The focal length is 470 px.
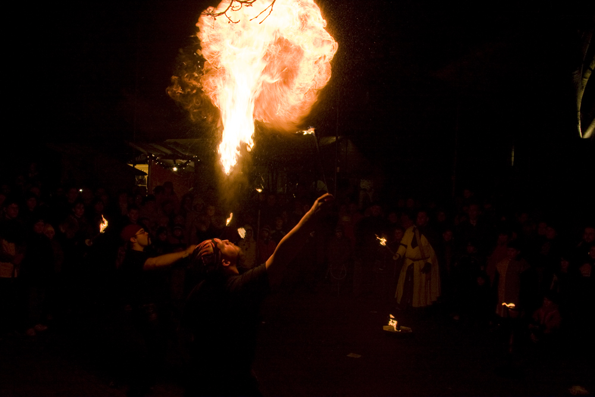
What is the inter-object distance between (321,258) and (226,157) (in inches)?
186

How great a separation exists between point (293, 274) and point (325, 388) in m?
5.19

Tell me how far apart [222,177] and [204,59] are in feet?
6.57

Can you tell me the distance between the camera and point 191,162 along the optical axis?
14812mm

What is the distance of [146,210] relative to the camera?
823 centimetres

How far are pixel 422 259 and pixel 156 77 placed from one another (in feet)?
30.1

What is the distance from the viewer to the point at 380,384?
4.66 meters

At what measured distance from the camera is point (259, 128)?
498 inches

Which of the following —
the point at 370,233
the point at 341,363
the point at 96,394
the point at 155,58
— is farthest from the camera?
the point at 155,58

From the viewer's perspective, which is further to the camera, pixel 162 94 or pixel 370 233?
pixel 162 94

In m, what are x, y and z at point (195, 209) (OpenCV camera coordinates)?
(-1.72, 0.18, 7.89)

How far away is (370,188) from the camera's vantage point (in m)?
14.7

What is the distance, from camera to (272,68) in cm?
578

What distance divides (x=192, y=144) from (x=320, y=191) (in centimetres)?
406

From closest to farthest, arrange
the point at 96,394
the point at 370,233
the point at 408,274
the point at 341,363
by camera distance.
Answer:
the point at 96,394
the point at 341,363
the point at 408,274
the point at 370,233

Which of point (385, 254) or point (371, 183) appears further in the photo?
point (371, 183)

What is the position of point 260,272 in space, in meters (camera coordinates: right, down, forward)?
(-0.19, 0.38, 2.38)

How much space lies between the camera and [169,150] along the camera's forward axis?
14.3 metres

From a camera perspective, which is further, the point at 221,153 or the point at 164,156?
the point at 164,156

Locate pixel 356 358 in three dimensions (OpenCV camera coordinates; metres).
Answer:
(0.68, 1.85, 5.45)

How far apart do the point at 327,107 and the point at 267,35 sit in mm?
8406

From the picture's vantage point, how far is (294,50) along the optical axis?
600 centimetres

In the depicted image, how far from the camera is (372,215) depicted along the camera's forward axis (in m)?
9.39
